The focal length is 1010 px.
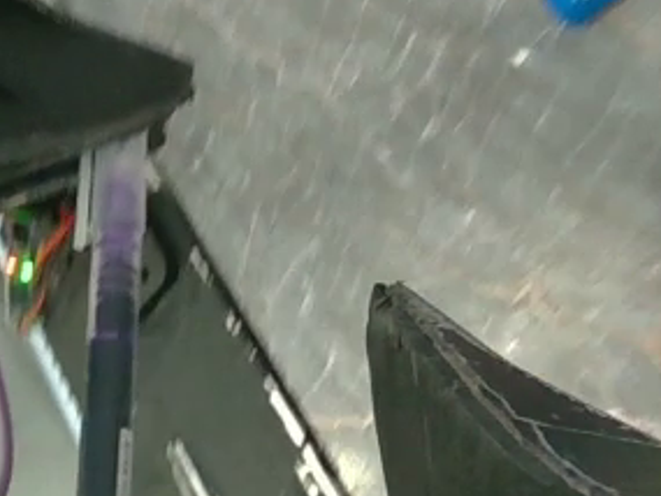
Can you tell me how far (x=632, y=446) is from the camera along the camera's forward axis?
9.3cm

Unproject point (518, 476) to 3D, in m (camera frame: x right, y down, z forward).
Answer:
(0.015, 0.019, 0.086)

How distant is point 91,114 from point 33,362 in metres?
0.349

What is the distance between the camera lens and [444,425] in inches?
4.29

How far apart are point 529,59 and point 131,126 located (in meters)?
0.184

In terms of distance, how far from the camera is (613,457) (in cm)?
8.9

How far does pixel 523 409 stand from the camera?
100 millimetres

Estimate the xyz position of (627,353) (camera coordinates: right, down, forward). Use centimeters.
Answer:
(9.2, 3.3, 33.6)

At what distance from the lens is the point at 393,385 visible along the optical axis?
0.438ft

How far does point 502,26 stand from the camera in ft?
1.177

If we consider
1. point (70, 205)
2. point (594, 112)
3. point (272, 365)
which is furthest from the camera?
point (70, 205)

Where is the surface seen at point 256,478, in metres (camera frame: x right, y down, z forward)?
(-0.033, 0.098, 0.432)

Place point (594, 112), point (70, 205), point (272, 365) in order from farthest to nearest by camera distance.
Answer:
point (70, 205) → point (272, 365) → point (594, 112)

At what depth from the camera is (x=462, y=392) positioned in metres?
0.104

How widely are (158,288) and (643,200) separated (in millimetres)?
222

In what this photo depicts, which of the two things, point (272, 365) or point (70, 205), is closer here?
point (272, 365)

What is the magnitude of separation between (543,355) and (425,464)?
0.243 meters

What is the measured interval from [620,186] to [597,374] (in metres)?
0.061

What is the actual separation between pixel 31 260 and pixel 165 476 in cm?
13.9

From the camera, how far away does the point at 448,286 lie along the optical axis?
374mm

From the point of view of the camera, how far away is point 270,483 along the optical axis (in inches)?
16.82
